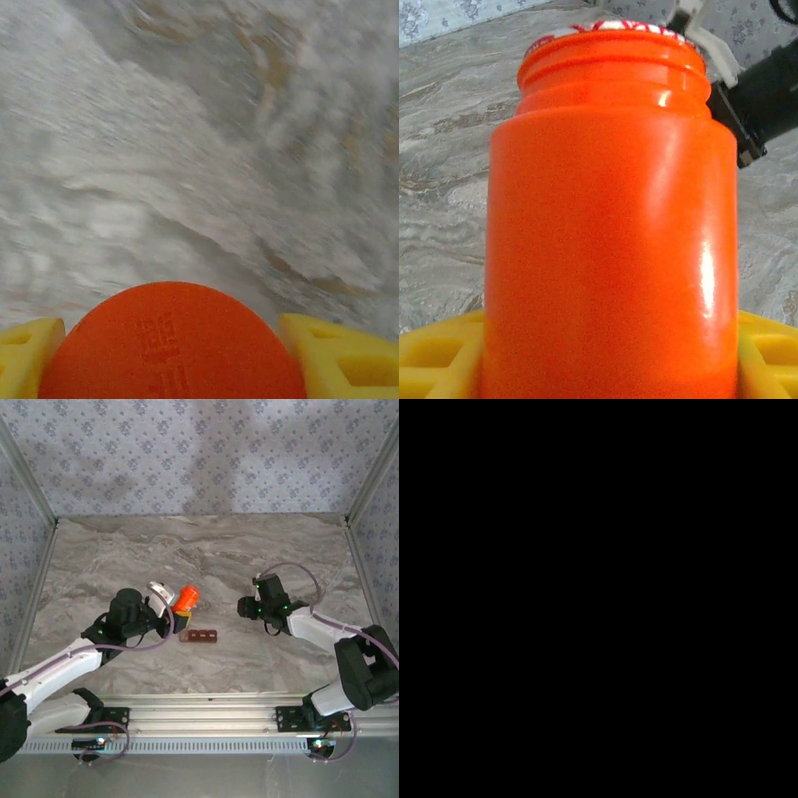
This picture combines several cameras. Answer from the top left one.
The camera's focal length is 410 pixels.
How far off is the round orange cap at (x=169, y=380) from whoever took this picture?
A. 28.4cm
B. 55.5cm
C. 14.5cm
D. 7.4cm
D
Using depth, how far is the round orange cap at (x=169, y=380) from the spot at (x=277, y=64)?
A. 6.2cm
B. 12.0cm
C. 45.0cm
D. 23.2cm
B
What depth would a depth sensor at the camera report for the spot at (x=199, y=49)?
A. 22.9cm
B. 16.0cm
B
